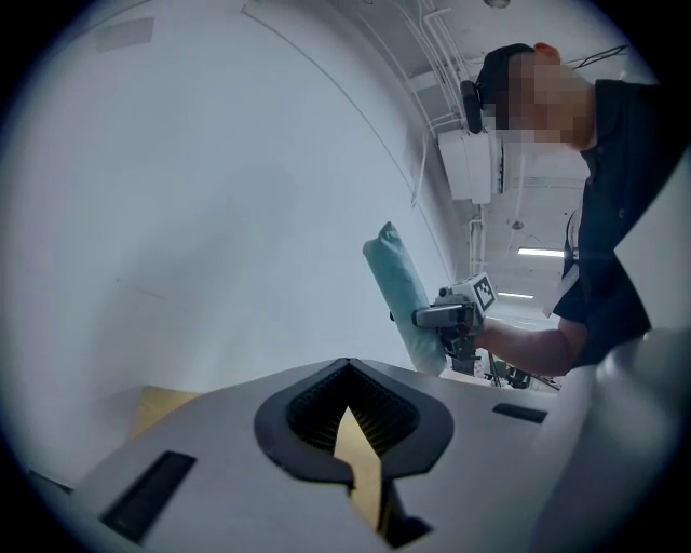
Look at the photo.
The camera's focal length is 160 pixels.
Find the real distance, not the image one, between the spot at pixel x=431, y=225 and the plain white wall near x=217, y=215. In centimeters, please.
182.9 centimetres
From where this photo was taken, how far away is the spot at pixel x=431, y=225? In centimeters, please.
161.3 centimetres
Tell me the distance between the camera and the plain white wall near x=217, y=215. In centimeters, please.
34.4 centimetres
